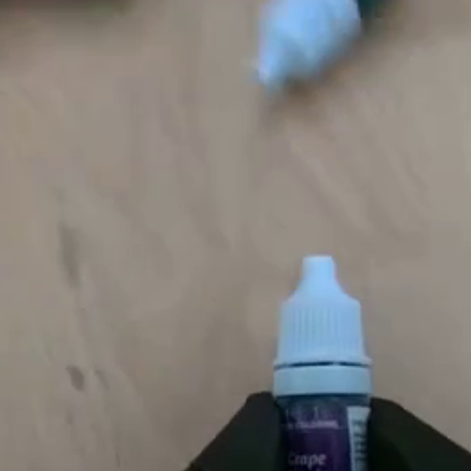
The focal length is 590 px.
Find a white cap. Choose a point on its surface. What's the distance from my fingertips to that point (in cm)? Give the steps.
Where the fingertips would meet: pixel (318, 418), depth ≈ 10.9 cm
White cap: pixel (321, 359), depth ≈ 9.8 cm
Ahead = object depth - fingertip depth = 9.8 - 10.9 = -1.1 cm
Right of the fingertips ≈ -0.1 cm
Down from the fingertips ≈ -1.2 cm
Total distance = √(ahead² + right² + down²) = √((-1.1)² + (-0.1)² + (-1.2)²) = 1.6 cm
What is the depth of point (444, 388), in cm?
11.3
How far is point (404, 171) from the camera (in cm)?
12.5
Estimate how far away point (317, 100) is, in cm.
13.1
